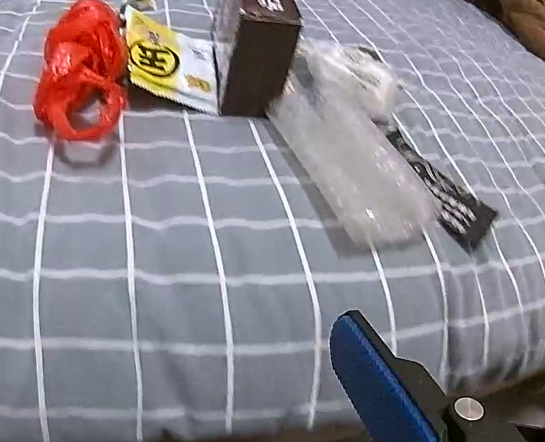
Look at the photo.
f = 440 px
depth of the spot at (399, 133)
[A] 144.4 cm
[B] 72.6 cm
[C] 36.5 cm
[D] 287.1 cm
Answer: C
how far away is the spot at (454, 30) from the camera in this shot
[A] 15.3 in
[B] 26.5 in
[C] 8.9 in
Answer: B
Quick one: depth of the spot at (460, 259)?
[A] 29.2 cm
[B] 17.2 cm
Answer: A
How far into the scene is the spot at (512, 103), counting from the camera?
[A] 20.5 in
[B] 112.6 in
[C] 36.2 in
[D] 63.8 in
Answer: A
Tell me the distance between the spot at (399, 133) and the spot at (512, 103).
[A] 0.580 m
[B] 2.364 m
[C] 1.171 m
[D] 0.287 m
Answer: D
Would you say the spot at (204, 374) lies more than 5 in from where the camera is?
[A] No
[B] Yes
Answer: B
